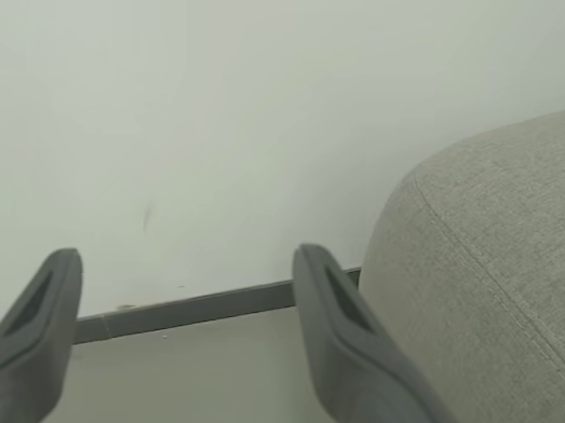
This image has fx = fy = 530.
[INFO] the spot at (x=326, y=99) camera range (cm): 67.4
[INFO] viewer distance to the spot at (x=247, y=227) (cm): 73.7
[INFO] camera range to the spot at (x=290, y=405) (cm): 66.1
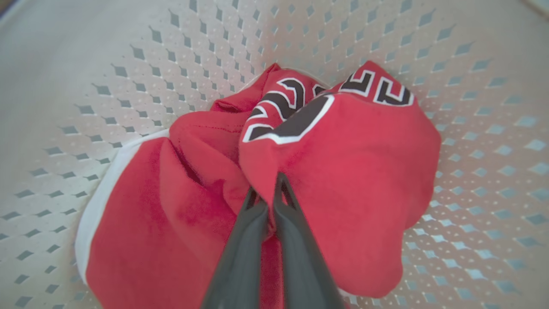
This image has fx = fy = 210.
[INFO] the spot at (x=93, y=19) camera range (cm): 7.5
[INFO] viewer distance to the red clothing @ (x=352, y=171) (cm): 12.0
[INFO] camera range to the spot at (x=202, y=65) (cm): 13.8
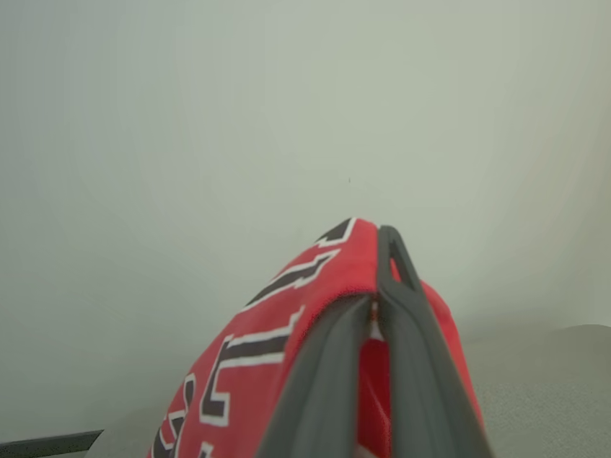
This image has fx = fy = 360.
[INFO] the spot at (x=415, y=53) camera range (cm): 60.0
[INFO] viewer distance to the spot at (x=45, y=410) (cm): 68.9
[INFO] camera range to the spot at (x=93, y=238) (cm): 62.3
